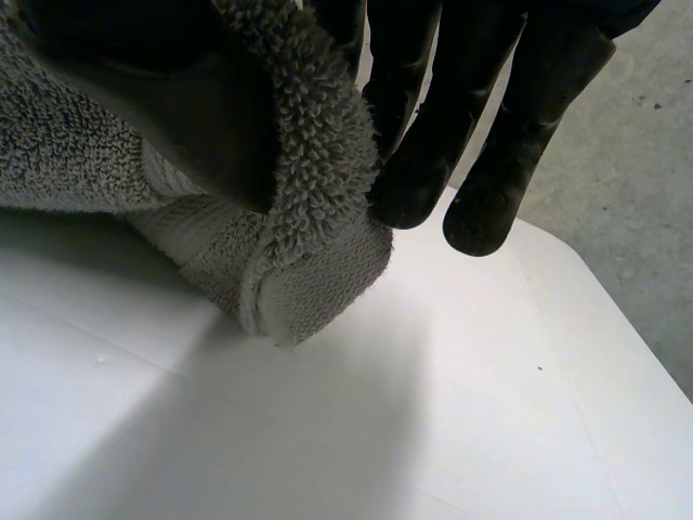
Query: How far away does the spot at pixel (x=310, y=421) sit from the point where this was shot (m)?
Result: I'd estimate 0.161 m.
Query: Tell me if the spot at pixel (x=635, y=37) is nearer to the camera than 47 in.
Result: yep
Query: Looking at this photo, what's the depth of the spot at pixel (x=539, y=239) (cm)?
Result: Estimated at 57.9 cm.
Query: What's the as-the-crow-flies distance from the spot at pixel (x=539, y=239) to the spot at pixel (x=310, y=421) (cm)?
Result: About 51.1 cm, straight-line.
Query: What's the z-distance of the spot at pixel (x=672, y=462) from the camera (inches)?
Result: 9.6 in.
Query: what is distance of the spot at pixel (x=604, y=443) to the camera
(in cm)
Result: 22.9 cm from the camera.
